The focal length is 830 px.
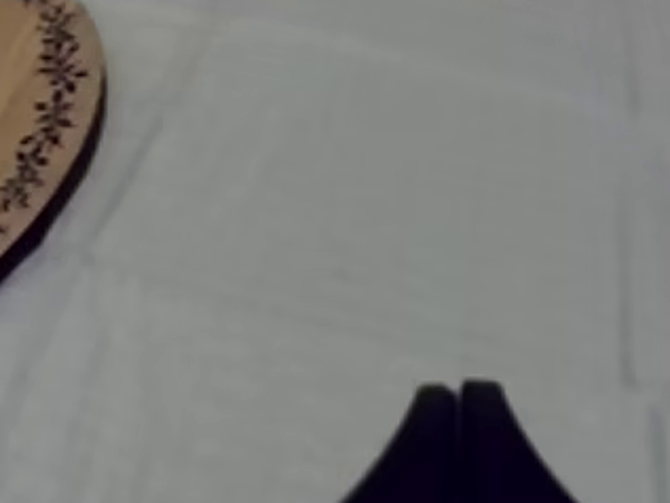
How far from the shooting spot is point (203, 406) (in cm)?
28.6

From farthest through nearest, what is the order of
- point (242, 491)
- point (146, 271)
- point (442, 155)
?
point (442, 155) > point (146, 271) > point (242, 491)

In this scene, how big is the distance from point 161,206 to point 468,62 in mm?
187

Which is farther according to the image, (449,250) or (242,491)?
(449,250)

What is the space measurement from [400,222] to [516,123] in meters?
0.10

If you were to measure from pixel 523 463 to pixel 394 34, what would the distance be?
0.38 meters

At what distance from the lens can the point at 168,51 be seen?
0.41m

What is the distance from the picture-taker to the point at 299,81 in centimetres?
40.5

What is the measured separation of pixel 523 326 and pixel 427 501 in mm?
252

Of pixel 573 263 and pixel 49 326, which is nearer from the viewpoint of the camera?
pixel 49 326

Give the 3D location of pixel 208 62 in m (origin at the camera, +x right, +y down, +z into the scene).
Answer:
(-0.066, -0.094, 0.405)

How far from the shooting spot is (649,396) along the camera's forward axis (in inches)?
12.19

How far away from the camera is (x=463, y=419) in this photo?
0.321ft

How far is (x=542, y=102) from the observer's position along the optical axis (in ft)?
1.36

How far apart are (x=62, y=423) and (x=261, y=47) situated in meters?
0.23

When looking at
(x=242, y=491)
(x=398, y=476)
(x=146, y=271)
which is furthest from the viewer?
(x=146, y=271)

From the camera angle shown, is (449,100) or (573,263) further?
(449,100)

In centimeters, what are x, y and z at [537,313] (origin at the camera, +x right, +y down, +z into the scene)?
(8.3, 2.6, 32.9)

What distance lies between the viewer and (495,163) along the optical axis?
15.02 inches

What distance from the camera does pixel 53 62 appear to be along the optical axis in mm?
380

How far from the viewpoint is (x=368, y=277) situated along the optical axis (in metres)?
0.33

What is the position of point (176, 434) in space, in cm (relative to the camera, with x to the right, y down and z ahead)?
(-5.6, 6.3, 27.8)

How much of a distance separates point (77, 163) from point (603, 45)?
0.31 metres
